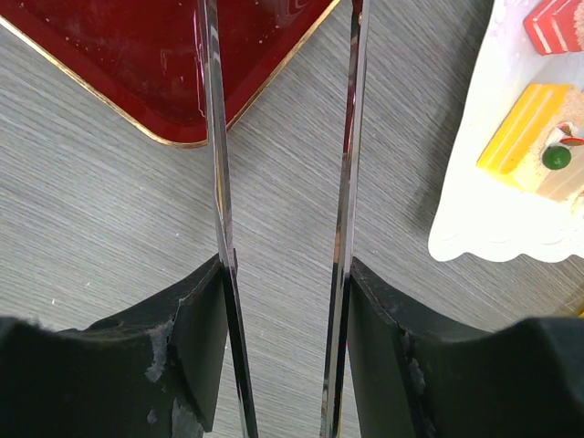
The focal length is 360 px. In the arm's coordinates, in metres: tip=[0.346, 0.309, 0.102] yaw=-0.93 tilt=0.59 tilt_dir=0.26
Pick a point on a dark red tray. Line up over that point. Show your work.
Dark red tray: at (130, 50)
Spot straight below the gripper: (256, 204)
Error right in the picture ≈ -0.062 m
Error up in the picture ≈ 0.087 m
Picture right, in the arm's axes = (cos(yaw), sin(yaw)) = (cos(-0.93), sin(-0.93)) = (0.598, -0.802)
Picture up, in the arm's axes = (-sin(yaw), cos(yaw)) = (0.802, 0.598)
Move = error right × picture right + error up × picture up = -0.062 × (0.598, -0.802) + 0.087 × (0.802, 0.598) = (0.033, 0.102) m
Target = tip + move = (0.346, 0.309) + (0.033, 0.102) = (0.379, 0.411) m
Distance to move = √(0.033² + 0.102²) = 0.107 m
Lined up before moving (within 0.02 m)? 0.107 ≥ 0.02, so no
